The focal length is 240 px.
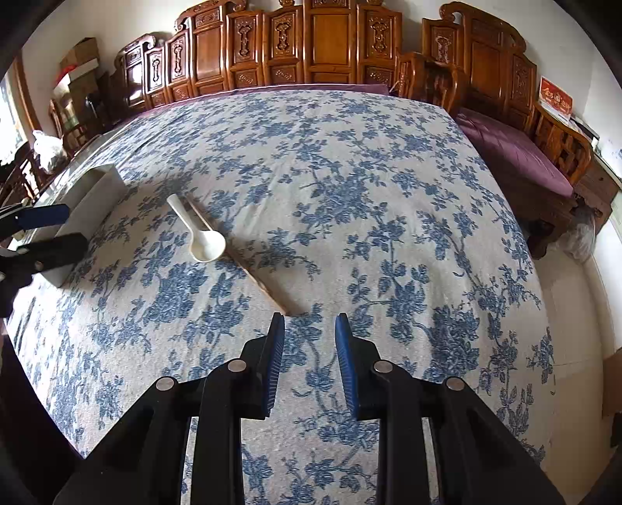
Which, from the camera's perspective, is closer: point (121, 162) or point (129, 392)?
point (129, 392)

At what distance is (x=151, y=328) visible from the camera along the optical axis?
6.56 inches

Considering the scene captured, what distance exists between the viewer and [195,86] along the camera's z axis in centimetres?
105.1

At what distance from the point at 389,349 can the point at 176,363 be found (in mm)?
158

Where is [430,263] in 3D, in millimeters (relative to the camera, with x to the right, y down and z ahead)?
(106, 1, 192)

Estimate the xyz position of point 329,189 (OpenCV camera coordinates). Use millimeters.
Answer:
(21, -80, 253)

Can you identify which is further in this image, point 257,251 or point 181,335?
point 257,251

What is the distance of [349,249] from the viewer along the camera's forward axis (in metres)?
0.204

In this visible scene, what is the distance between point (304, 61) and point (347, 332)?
1.314 meters

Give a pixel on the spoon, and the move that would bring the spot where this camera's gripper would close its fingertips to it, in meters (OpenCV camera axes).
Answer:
(202, 241), offset (-0.105, -0.057, 0.087)

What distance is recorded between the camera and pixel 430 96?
24.74 inches

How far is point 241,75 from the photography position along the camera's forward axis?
3.256ft

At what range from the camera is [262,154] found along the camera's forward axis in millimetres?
309

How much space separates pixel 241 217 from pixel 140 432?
0.702ft

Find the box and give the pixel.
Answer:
(93, 202)

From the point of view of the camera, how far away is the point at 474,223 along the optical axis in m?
0.217

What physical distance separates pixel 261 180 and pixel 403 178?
17.2 centimetres

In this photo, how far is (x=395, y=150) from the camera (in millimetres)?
304

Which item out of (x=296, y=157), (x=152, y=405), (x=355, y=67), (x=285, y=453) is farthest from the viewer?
(x=355, y=67)
